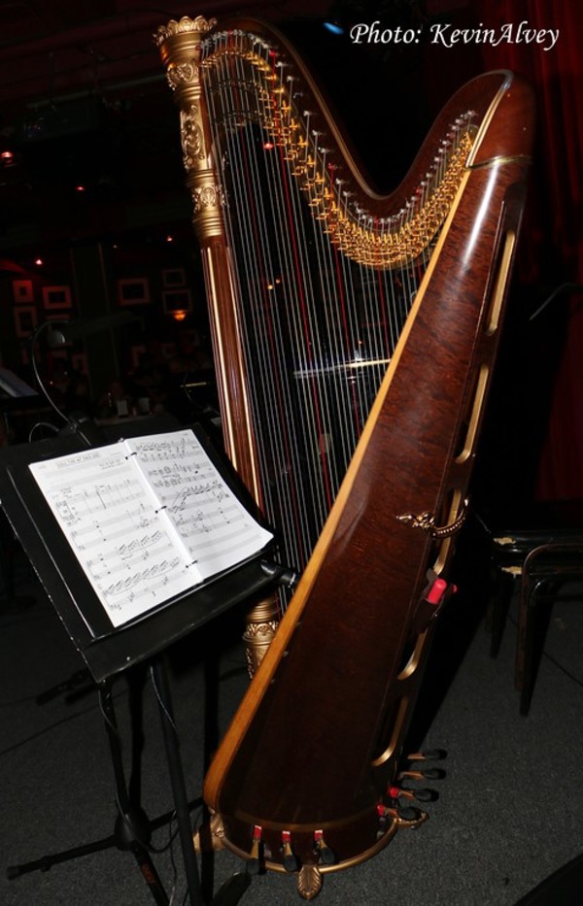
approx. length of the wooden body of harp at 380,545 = 151 centimetres
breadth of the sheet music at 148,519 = 39 centimetres
